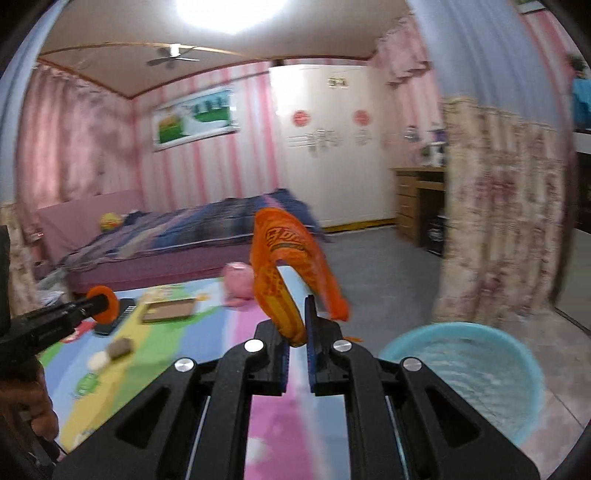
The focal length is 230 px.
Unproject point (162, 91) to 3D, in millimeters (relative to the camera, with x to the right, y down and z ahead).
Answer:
(-2077, -2344, 2495)

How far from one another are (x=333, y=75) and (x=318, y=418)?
309.6cm

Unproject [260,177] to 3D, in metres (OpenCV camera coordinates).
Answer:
(-0.507, -0.914, 3.076)

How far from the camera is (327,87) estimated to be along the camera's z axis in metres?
2.292

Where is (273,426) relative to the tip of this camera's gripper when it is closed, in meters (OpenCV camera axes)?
(-0.027, 0.169, 0.063)

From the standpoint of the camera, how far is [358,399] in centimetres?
5.1

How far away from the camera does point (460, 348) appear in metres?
0.269

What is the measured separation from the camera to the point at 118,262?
3.808ft

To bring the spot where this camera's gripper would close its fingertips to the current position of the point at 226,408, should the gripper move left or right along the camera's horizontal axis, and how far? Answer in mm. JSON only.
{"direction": "left", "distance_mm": 20}

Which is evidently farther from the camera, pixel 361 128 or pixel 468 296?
pixel 361 128

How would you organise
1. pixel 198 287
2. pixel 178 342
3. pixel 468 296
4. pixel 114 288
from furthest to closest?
1. pixel 114 288
2. pixel 468 296
3. pixel 198 287
4. pixel 178 342

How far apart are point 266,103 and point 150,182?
210.5cm

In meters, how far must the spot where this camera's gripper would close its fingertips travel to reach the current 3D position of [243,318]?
0.320

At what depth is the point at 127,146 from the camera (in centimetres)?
258.7

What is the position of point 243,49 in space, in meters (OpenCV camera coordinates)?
(-0.694, -2.548, 2.143)

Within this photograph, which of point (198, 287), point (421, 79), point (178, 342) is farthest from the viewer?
point (421, 79)

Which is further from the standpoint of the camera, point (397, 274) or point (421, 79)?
point (421, 79)

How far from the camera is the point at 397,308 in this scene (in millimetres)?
1131

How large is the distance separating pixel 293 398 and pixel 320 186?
8.277 ft

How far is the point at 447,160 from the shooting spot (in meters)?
0.579

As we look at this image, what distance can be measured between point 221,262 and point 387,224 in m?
2.255

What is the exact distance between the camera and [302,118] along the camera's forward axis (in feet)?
7.770

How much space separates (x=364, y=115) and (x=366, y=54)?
137.1 cm

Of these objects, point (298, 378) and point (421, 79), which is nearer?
point (298, 378)

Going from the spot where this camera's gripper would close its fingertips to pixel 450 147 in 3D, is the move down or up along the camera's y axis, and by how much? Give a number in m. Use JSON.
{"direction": "up", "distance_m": 0.336}

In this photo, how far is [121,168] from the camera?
2.480 meters

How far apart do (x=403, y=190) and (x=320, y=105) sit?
1.397m
